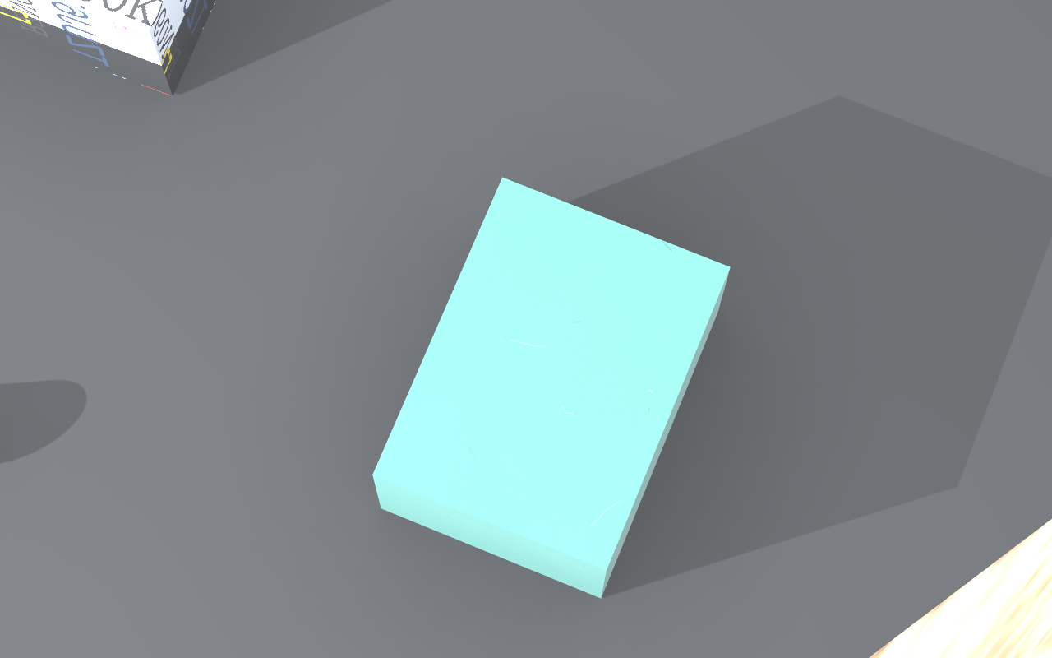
Operator: In three-dimensional space, how far apart are point (420, 140) and the block at (550, 386)?
Robot: approximately 0.075 meters
Operator: In three-dimensional space, how far apart are point (426, 602) and point (477, 284)?
Robot: approximately 0.067 meters
Operator: In three-dimensional space, how far apart are point (562, 400) and point (154, 568)?
Robot: approximately 0.092 meters
